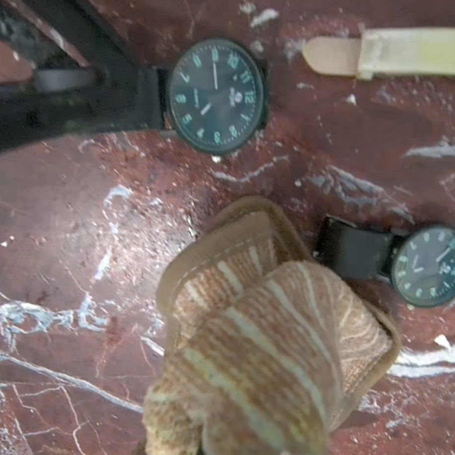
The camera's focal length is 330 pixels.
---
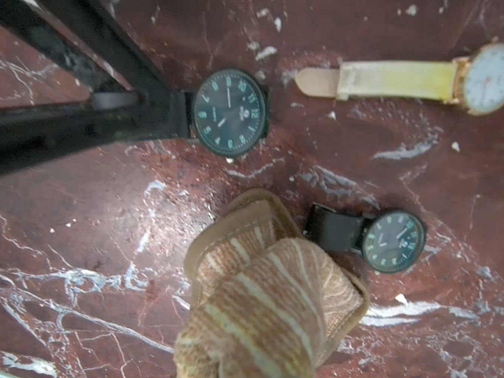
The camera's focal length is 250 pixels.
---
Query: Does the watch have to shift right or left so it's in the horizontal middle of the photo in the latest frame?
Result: Left.
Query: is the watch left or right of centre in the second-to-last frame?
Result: Right.
